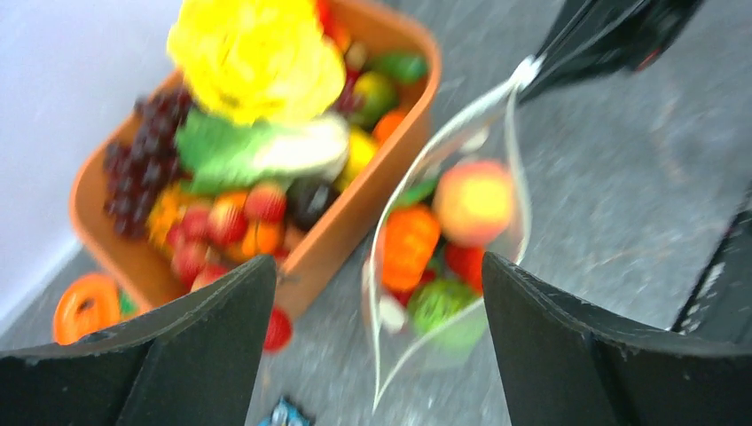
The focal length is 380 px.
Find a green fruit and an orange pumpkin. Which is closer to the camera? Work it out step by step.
Green fruit: at (374, 89), depth ≈ 46.3 cm
Orange pumpkin: at (413, 228), depth ≈ 35.0 cm
Compare the depths: 35.0 < 46.3
Answer: orange pumpkin
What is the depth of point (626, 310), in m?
0.422
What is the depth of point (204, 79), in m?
0.311
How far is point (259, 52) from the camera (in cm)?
33.9
